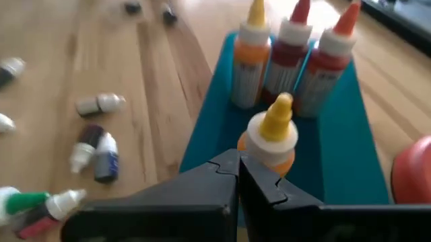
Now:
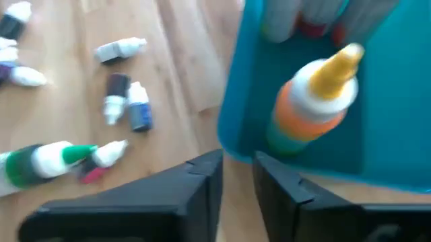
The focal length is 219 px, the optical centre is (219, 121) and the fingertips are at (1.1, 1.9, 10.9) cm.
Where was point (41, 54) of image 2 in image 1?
[21, 104]
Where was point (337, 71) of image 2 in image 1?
[278, 112]
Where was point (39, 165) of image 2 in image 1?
out of view
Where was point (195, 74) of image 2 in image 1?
[168, 132]
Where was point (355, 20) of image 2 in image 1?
[305, 93]
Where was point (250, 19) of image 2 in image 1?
[220, 87]
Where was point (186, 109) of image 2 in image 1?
[154, 163]
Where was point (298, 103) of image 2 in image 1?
[253, 144]
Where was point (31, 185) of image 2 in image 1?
out of view
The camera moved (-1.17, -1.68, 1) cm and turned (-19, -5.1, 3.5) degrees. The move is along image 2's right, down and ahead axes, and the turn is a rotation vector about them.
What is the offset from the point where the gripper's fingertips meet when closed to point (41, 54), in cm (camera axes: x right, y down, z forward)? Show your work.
Match in image 1: (21, 104)
Lens distortion: small, but there's too little parallax to triangulate reliably
Depth by eye ~ 24.4 cm
Right of the camera ~ -20.1 cm
Down from the camera ~ -7.5 cm
From the fingertips = (right, down, depth) - fingertips = (-20.1, -7.5, 24.4) - (1.1, 1.9, 10.9) = (-21.2, -9.4, 13.5) cm
Would the fingertips close on that exact spot? no
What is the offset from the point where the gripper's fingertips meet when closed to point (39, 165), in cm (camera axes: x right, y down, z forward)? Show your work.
Match in image 1: out of view, so can't triangulate
Depth by eye ~ 17.2 cm
Right of the camera ~ -14.3 cm
Down from the camera ~ 3.6 cm
From the fingertips = (right, down, depth) - fingertips = (-14.3, 3.6, 17.2) - (1.1, 1.9, 10.9) = (-15.4, 1.7, 6.3) cm
Would the fingertips close on that exact spot? no
